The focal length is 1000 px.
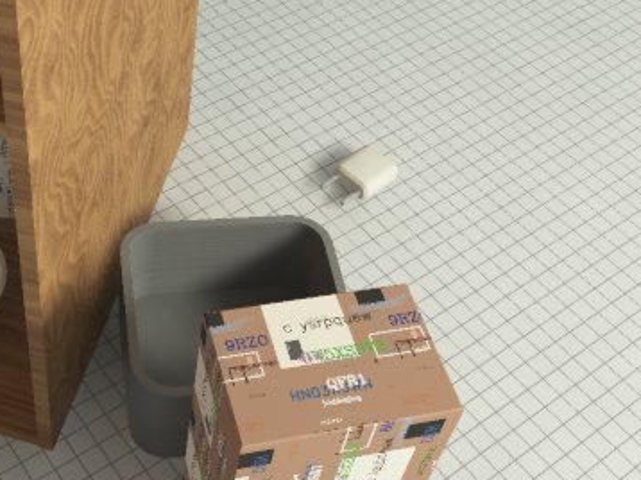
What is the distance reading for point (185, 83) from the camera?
663 millimetres

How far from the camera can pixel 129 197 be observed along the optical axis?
1.891 feet

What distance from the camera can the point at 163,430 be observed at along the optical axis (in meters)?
0.53

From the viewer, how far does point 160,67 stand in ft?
1.86

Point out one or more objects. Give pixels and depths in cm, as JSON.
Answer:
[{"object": "plug", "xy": [362, 174], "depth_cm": 69.5}, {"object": "box", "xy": [310, 443], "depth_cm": 38.4}]
